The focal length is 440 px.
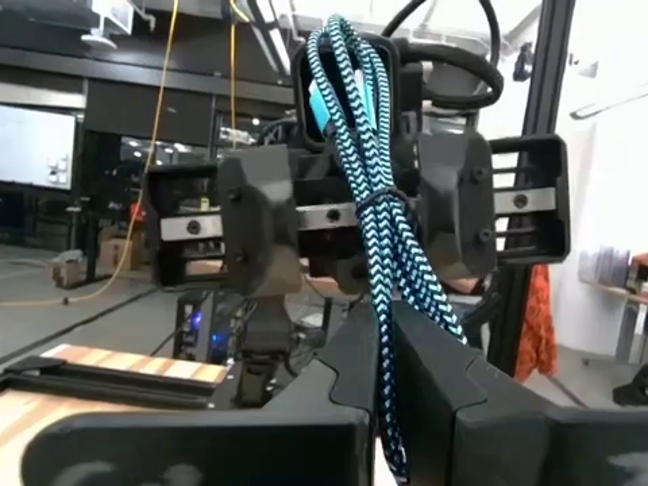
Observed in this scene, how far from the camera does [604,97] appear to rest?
12.058ft

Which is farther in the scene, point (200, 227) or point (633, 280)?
point (633, 280)

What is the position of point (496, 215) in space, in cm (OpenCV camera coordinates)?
(7.7, -1.2, 19.4)

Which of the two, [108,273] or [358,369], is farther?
[108,273]

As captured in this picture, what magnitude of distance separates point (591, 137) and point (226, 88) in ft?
11.56

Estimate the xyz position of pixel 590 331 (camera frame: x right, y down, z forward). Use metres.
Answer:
(2.398, 0.795, 3.808)

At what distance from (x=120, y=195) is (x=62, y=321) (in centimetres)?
158.2

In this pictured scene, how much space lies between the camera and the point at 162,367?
31.40 inches

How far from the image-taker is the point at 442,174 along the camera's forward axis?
0.565ft

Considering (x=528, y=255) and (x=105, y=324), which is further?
(x=105, y=324)

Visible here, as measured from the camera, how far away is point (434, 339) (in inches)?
3.22

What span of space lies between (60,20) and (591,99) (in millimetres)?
5130

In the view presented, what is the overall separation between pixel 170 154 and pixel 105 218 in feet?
2.98

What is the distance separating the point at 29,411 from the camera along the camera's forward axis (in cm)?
61.3

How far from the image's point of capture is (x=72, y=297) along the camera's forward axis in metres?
3.89

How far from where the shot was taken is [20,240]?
16.304ft

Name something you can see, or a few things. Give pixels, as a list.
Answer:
- bundled teal cable (384,255)

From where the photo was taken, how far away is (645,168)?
3.67 m
